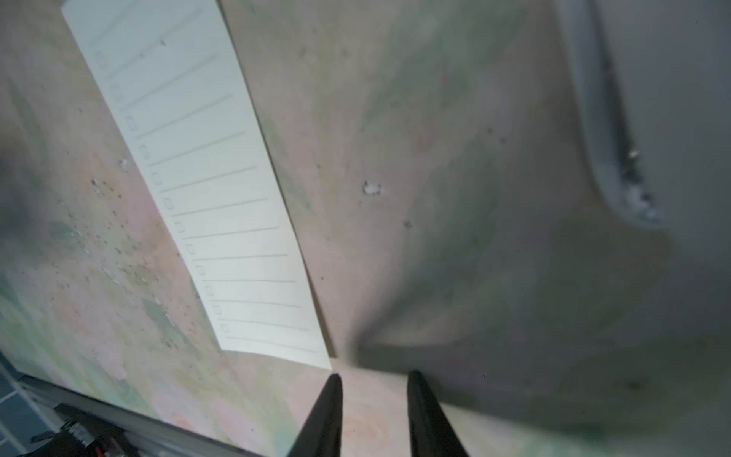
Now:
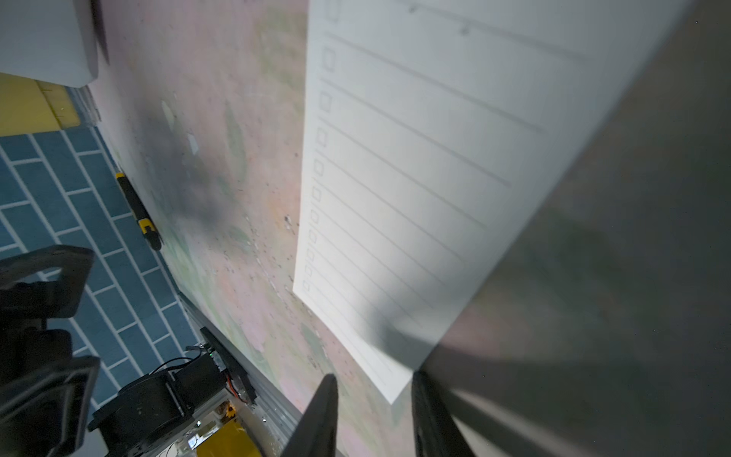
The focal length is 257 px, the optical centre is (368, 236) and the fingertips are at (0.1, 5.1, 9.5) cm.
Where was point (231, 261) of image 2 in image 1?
[62, 271]
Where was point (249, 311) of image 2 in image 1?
[98, 328]
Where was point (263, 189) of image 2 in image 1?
[66, 161]
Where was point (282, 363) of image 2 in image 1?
[146, 374]
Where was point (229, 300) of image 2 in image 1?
[75, 332]
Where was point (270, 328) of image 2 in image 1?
[122, 333]
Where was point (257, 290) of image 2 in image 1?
[96, 291]
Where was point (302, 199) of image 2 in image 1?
[100, 151]
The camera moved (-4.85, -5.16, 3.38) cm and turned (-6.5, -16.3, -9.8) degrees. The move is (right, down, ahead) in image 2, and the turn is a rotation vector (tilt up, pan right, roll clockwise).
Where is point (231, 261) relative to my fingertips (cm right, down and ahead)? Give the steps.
In image 1: (62, 271)
Lens distortion: small
With the camera's turn undone = (62, 271) rotated by (6.5, 16.3, 9.8) degrees = (197, 202)
Parallax in y = 202 - 261 = -59 px
Pixels from centre = 202 - 236 = -34 px
Depth = (focal length * move down - pixels from centre * move ahead) / parallax = (257 * (-5.16) - (-34) * 3.38) / (-59) = (-1326.12 - (-114.92)) / (-59) = -1211.2 / (-59) = 20.5 cm
Right of the camera ≈ -11.0 cm
Down from the camera ≈ 1.8 cm
From the fingertips = (right, down, depth) - fingertips = (-11.0, 1.8, 20.5) - (0.1, 5.1, 9.5) = (-11.1, -3.3, 11.0) cm
Between the fingers? no
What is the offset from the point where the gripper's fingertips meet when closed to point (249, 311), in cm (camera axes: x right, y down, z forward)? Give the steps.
In image 1: (98, 328)
Lens distortion: small
With the camera's turn undone = (98, 328) rotated by (6.5, 16.3, 9.8) degrees = (216, 250)
Parallax in y = 250 - 311 = -61 px
Pixels from centre = 250 - 236 = 14 px
Depth = (focal length * move down - pixels from centre * move ahead) / parallax = (257 * (-5.16) - 14 * 3.38) / (-61) = (-1326.12 - 47.32) / (-61) = -1373.44 / (-61) = 22.5 cm
Right of the camera ≈ -10.5 cm
Down from the camera ≈ 6.1 cm
From the fingertips = (right, down, depth) - fingertips = (-10.5, 6.1, 22.5) - (0.1, 5.1, 9.5) = (-10.6, 1.0, 13.0) cm
Between the fingers? no
